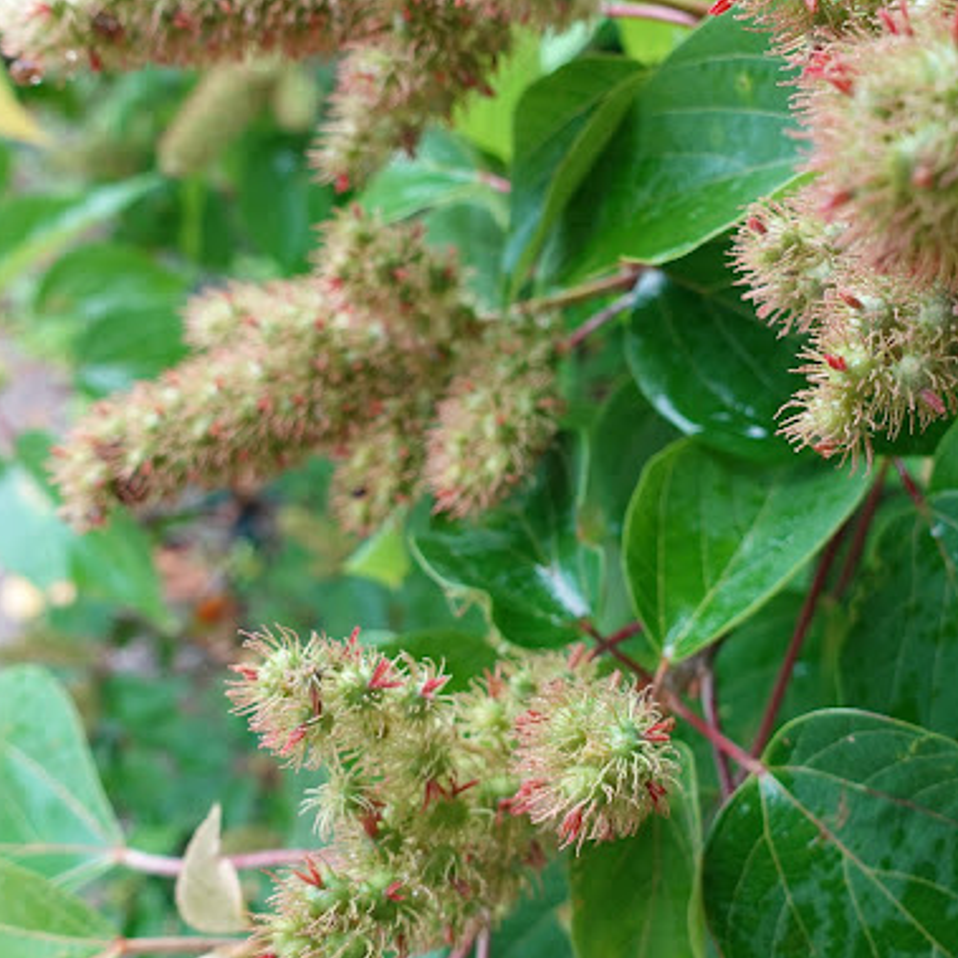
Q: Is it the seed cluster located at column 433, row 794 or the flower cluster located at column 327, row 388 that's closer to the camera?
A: The seed cluster.
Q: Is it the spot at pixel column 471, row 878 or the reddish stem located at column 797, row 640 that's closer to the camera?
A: The spot at pixel column 471, row 878.
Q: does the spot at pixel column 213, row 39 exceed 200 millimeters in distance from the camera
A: Yes.
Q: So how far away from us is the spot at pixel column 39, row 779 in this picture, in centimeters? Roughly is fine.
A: About 40 centimeters.
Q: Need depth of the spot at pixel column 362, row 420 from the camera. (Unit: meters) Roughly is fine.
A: About 0.34 meters.
